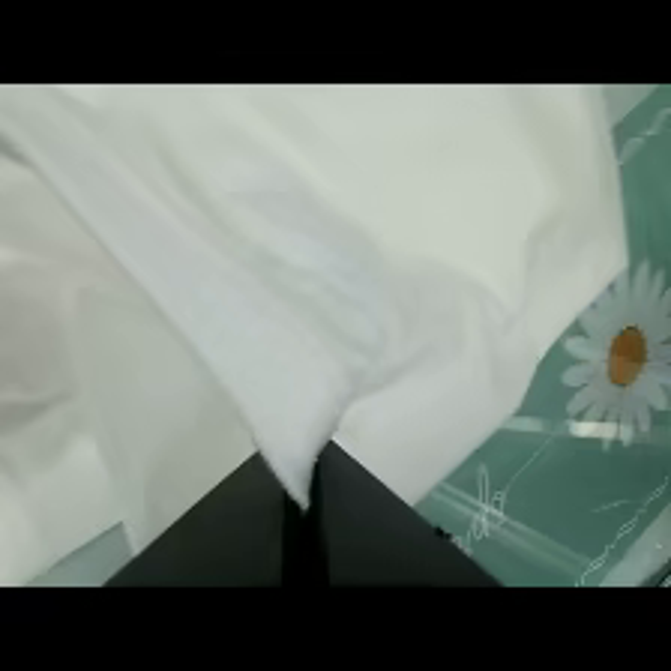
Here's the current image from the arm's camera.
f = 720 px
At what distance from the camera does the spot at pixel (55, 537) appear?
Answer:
about 28.1 centimetres
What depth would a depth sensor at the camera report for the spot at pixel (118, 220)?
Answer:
about 27.4 centimetres
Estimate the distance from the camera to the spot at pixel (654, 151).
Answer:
about 43.7 centimetres
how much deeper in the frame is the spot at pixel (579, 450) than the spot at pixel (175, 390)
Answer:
about 14.5 centimetres
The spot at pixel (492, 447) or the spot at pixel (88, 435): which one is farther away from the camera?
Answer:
the spot at pixel (492, 447)
